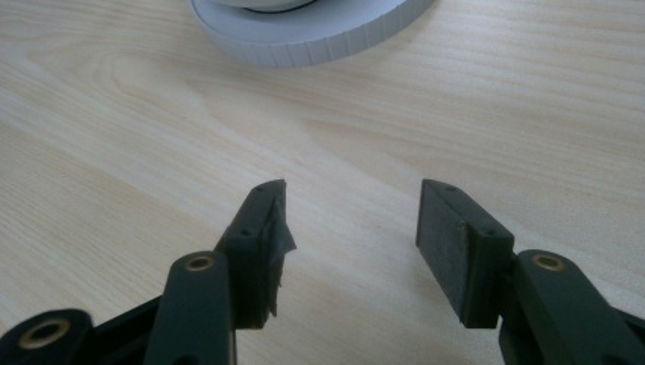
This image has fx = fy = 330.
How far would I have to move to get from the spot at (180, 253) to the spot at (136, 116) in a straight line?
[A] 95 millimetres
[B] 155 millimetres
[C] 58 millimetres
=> [A]
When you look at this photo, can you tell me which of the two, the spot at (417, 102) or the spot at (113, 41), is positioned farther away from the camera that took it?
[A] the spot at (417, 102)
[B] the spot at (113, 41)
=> [B]
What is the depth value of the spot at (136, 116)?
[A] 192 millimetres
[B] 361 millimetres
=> [A]
